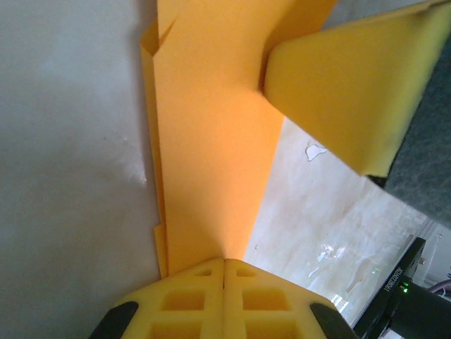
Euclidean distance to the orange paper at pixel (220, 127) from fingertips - 51 millimeters
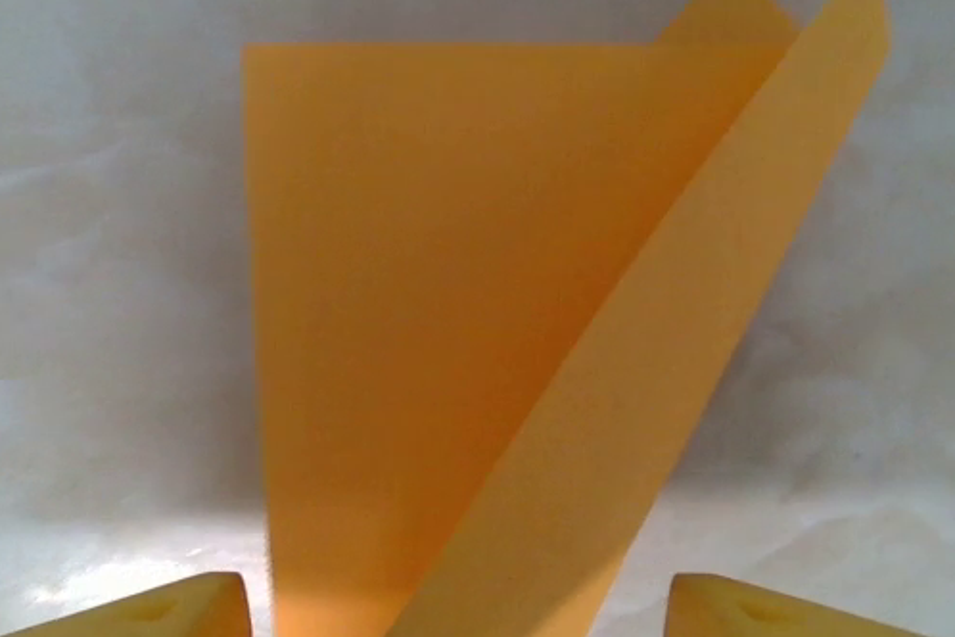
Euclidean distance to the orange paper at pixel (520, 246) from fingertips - 46 millimeters
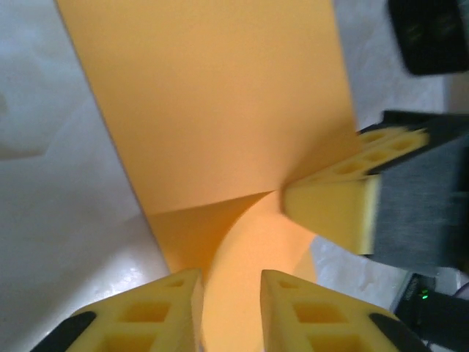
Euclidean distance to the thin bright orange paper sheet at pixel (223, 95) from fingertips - 69 millimeters
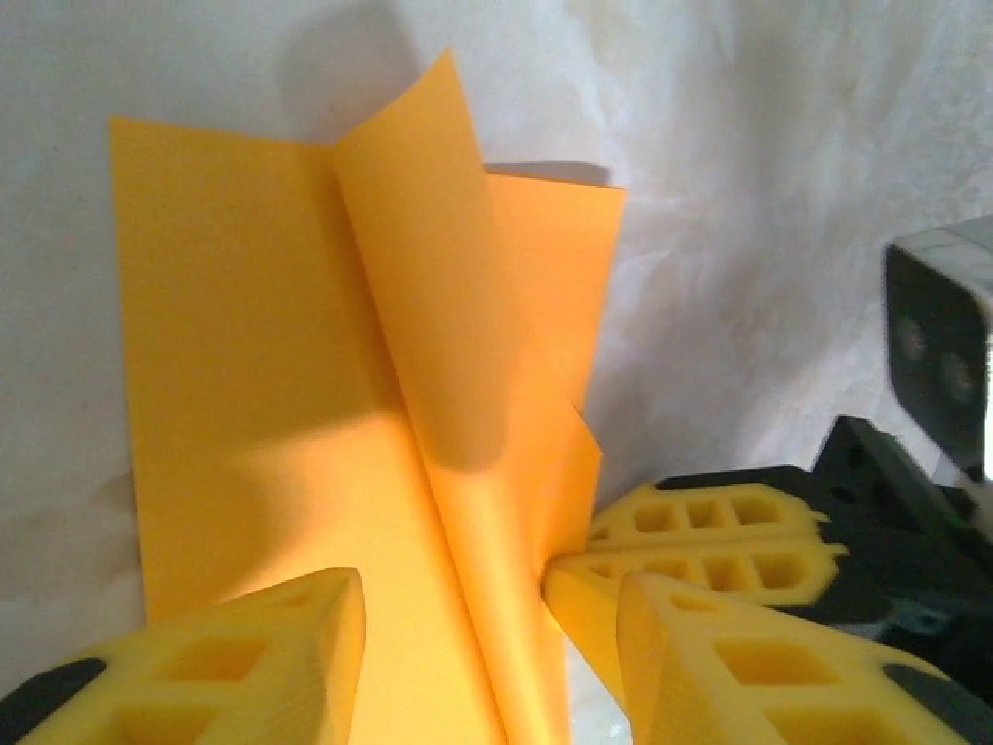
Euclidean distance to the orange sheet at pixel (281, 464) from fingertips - 39 millimeters
